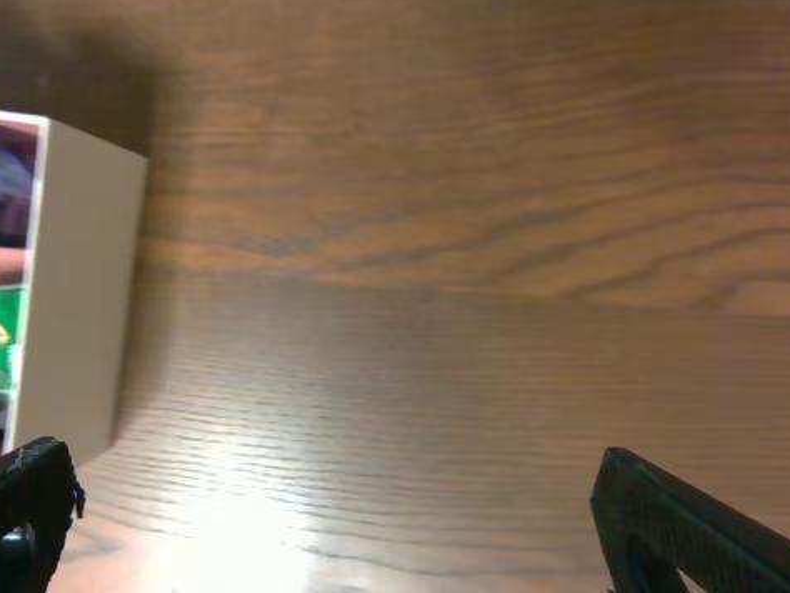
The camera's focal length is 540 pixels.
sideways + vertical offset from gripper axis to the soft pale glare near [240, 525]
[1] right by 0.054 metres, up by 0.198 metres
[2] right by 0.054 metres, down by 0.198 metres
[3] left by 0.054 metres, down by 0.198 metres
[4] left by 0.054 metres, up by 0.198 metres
3
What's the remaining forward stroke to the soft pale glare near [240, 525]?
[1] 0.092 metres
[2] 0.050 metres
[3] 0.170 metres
3
